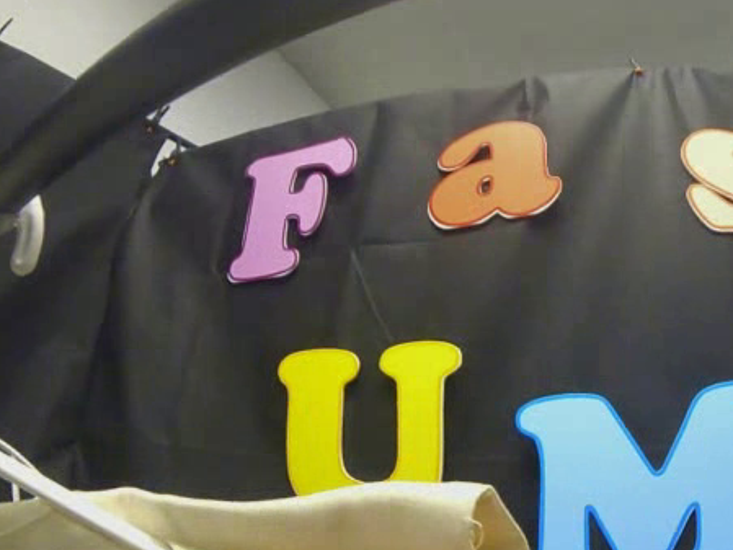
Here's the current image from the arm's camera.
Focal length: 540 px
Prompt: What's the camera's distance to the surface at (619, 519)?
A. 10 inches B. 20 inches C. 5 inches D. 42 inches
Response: B

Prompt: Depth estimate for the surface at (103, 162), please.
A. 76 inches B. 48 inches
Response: B

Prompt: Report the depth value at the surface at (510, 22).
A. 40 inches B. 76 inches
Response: B

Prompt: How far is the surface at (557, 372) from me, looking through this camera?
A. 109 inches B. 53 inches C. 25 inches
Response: C

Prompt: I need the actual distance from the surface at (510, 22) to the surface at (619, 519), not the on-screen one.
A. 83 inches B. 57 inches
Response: A

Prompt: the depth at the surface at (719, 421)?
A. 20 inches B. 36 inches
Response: A

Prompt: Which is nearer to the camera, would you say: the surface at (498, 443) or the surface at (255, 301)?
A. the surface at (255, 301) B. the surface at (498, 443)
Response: B

